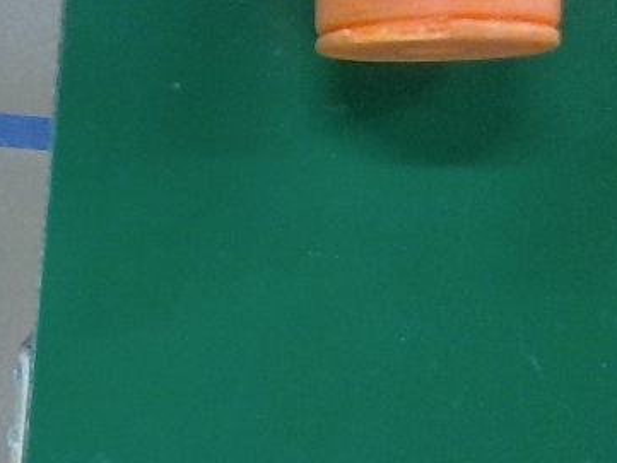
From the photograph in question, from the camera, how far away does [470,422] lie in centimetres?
19.0

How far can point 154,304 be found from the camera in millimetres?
175

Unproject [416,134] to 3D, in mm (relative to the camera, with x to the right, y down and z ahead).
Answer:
(24, -22, 178)

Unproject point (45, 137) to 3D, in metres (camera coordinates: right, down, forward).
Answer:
(-0.080, -0.029, 0.234)

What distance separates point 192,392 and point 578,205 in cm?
9.7

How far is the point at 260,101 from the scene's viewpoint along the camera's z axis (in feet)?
0.565

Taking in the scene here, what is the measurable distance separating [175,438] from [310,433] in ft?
0.102

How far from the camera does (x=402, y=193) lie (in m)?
0.180

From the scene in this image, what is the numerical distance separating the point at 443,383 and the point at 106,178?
0.090 meters

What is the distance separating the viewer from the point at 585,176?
7.25 inches

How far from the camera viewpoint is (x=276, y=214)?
17.6 centimetres

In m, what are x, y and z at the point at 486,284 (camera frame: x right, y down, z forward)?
(0.040, 0.012, 0.185)

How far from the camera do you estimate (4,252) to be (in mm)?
236

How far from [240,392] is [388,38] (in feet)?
0.283

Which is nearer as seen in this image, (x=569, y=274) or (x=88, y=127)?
(x=88, y=127)

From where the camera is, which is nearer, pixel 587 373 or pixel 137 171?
pixel 137 171

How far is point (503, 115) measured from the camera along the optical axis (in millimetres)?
180

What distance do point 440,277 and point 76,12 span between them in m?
0.099

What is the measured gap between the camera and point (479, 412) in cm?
19.0
